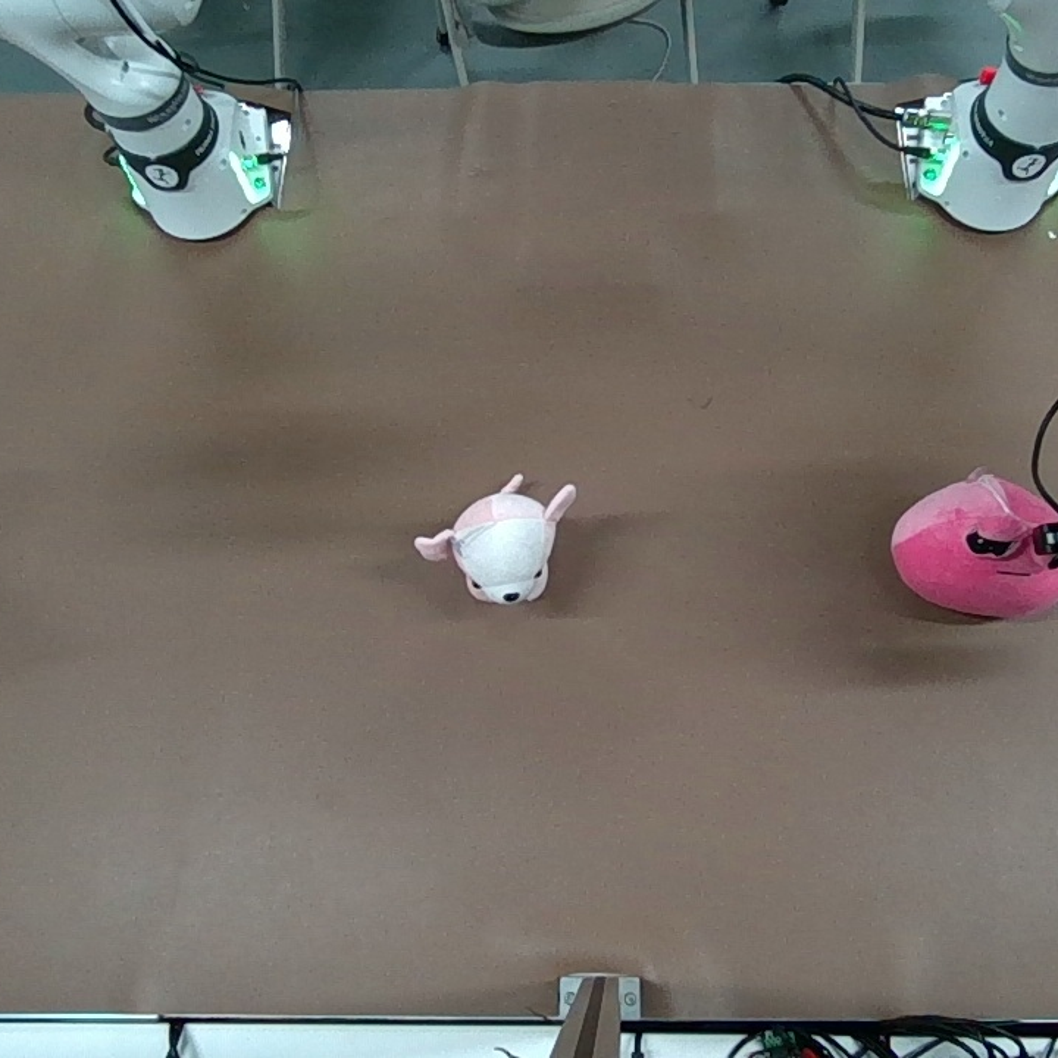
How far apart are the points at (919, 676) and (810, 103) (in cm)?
81.5
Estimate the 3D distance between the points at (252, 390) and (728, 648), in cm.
66.9
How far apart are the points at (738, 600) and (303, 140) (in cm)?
88.0
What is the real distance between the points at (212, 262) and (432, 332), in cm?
32.2
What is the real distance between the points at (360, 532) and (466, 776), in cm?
31.4
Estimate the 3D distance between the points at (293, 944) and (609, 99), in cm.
113.4
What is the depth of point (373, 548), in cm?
113.9
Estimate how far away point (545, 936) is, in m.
0.981
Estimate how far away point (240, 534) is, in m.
1.149
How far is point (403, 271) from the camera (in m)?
1.275
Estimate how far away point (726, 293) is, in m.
1.253
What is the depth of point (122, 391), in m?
1.215
